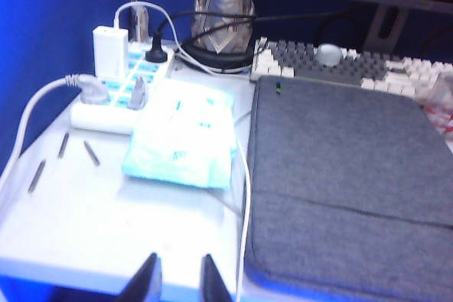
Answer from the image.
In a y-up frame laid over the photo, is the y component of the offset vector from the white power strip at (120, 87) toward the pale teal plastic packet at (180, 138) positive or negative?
negative
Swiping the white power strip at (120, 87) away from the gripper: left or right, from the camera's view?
left
